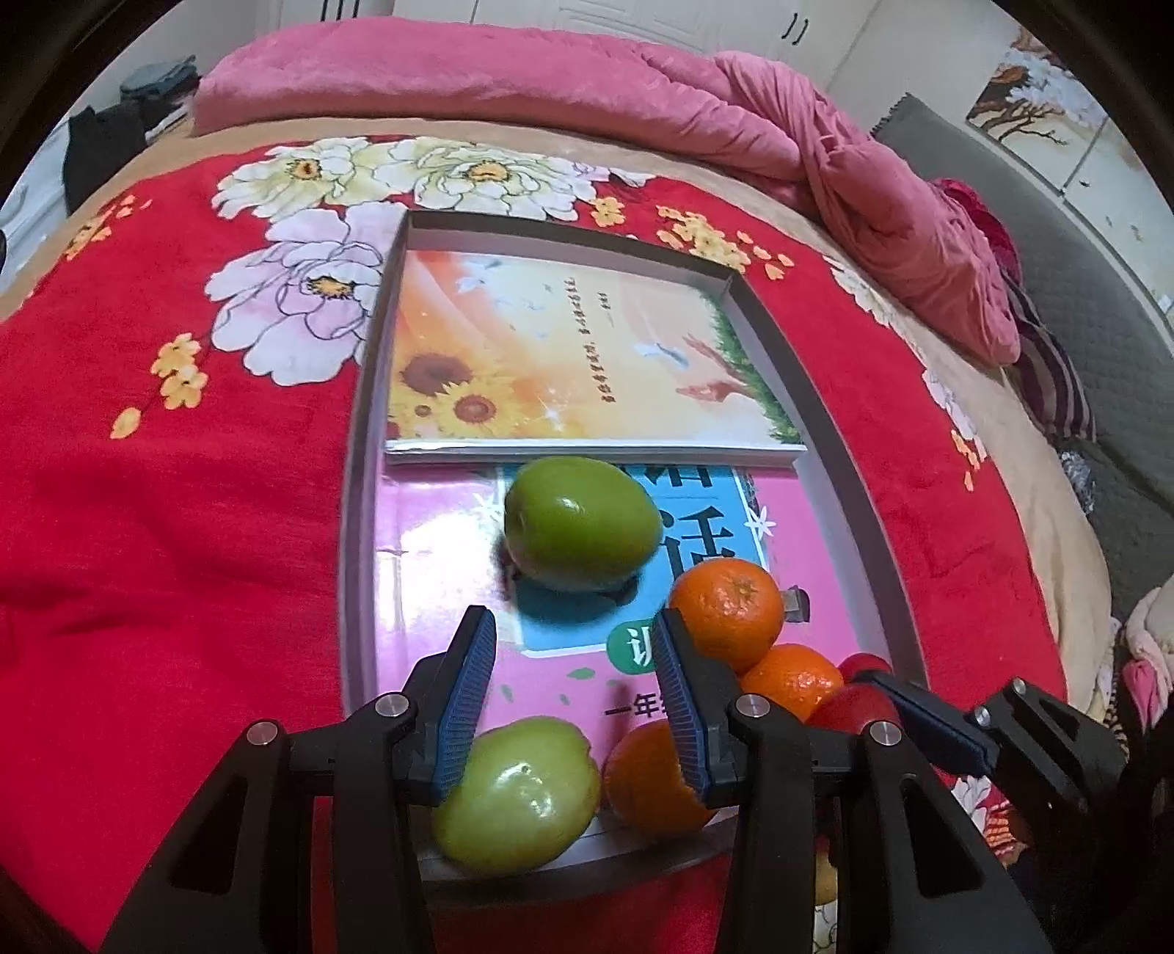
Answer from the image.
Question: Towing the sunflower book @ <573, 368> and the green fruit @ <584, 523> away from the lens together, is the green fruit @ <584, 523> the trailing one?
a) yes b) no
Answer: a)

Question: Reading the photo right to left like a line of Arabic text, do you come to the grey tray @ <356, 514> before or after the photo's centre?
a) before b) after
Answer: b)

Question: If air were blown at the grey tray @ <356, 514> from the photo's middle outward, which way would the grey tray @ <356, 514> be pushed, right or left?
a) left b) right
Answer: a)

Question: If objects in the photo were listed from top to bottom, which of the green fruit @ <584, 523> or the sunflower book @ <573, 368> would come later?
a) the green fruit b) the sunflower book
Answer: a)

